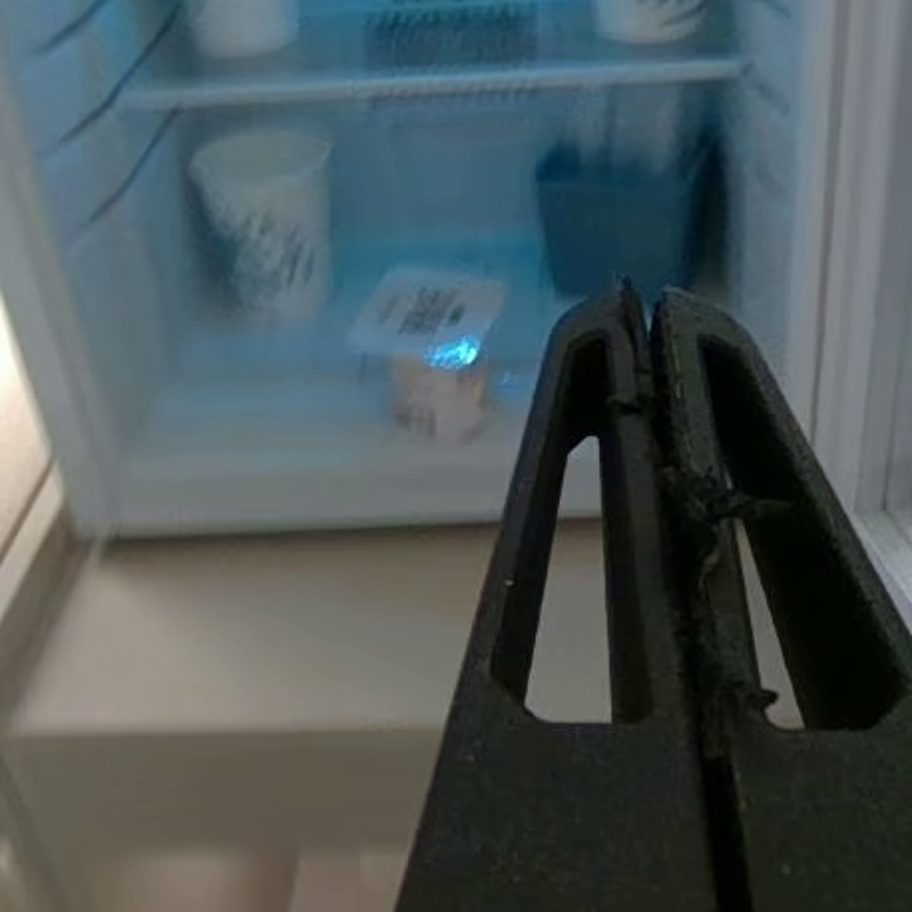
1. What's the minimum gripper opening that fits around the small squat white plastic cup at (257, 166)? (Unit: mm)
About 61 mm.
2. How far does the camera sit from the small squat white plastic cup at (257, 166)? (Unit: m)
About 0.667 m.
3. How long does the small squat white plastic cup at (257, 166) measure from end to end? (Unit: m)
About 0.106 m.
